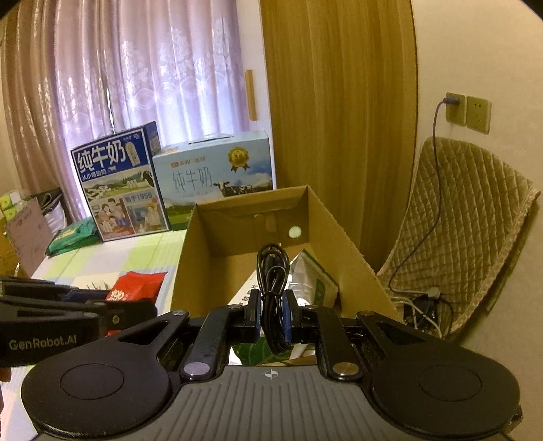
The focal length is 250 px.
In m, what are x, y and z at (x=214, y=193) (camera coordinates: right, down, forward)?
(-0.132, -0.098, 0.593)

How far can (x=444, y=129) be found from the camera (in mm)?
590

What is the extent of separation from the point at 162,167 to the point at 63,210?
1.378 metres

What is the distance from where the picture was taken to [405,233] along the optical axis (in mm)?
782

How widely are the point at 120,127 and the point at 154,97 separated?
0.276 m

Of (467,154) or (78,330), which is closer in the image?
(78,330)

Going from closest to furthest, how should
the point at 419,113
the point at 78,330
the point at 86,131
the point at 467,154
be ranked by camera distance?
the point at 78,330
the point at 467,154
the point at 419,113
the point at 86,131

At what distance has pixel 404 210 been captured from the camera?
0.883m

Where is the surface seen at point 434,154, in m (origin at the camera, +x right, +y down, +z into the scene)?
(0.476, -0.231, 0.600)

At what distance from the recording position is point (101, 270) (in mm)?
511

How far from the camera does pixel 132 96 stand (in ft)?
3.907

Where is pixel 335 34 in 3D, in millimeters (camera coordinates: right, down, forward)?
(184, -563, 536)

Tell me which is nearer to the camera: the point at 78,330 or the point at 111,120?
the point at 78,330

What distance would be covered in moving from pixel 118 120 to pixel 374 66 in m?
1.404

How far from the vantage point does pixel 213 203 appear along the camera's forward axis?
0.452m

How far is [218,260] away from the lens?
1.670 feet

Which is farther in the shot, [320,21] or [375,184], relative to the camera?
[375,184]

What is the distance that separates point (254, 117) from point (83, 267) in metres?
0.826

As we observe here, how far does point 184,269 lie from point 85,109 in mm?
1561

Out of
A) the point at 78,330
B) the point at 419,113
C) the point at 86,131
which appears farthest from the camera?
the point at 86,131

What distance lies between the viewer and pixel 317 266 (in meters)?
0.359

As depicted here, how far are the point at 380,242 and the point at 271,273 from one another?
0.904m

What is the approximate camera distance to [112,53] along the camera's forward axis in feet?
3.285
